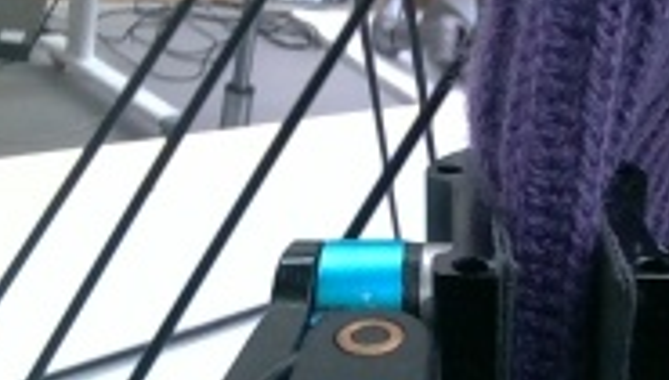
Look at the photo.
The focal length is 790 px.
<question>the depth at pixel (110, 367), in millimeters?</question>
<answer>272</answer>
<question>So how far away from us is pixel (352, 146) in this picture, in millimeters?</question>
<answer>467</answer>
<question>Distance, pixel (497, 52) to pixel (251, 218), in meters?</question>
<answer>0.286</answer>
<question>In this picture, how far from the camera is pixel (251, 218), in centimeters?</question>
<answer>37.1</answer>
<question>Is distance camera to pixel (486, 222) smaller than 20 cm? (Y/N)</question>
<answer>Y.</answer>
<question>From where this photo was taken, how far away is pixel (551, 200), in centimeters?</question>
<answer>8.8</answer>
